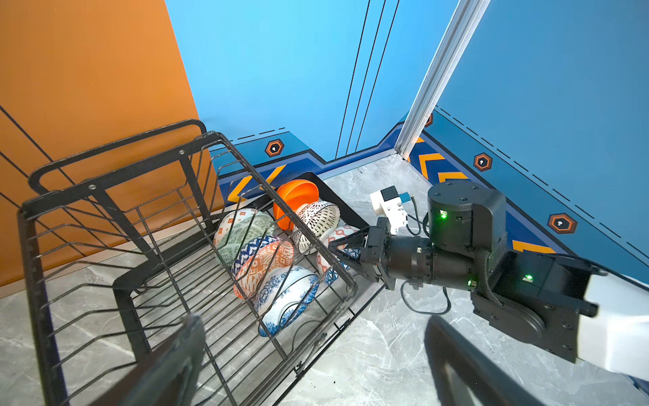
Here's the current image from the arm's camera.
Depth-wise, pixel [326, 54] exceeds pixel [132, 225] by 11.7 centimeters.
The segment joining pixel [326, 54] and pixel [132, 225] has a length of 41.4 centimeters.
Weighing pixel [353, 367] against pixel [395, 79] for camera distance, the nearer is pixel [353, 367].
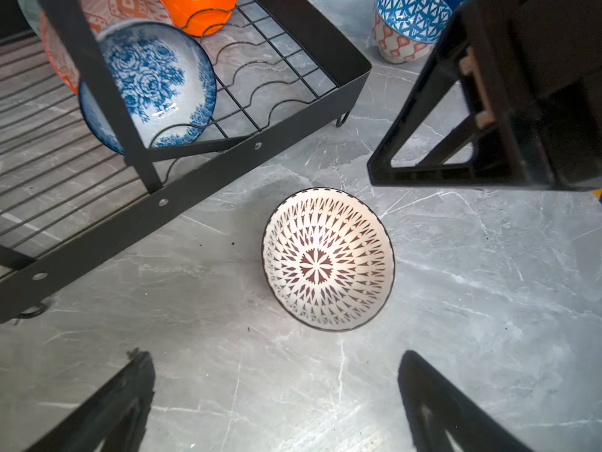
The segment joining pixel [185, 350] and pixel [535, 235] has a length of 42.3 centimeters.
